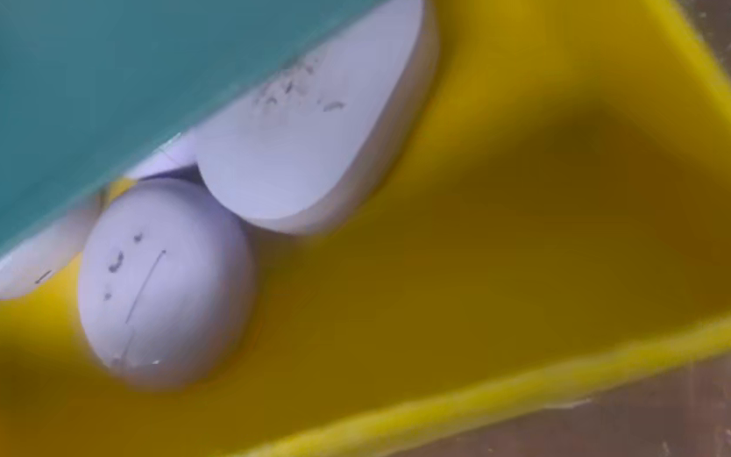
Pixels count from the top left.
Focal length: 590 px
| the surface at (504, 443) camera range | 27 centimeters. |
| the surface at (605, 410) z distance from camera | 26 centimeters. |
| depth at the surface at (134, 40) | 9 centimeters. |
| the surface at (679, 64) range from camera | 8 centimeters. |
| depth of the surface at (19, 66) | 10 centimeters. |
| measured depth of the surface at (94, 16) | 9 centimeters. |
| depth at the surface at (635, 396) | 26 centimeters. |
